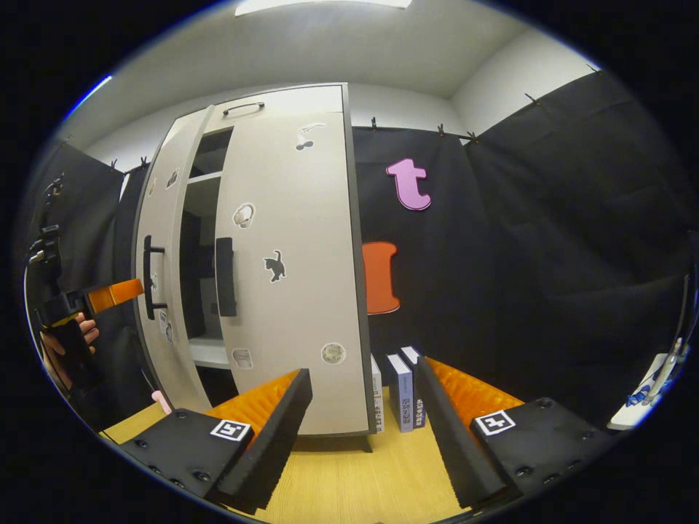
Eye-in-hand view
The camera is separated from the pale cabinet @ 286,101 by forty-four centimetres.
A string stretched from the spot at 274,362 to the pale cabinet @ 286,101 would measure sixty-seven centimetres.
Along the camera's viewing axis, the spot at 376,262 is ninety-three centimetres out.
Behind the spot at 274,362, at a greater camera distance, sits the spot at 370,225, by fifty-seven centimetres.
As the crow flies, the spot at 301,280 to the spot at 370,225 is sixty-two centimetres.
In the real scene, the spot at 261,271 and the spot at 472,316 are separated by ninety-one centimetres, point to point.
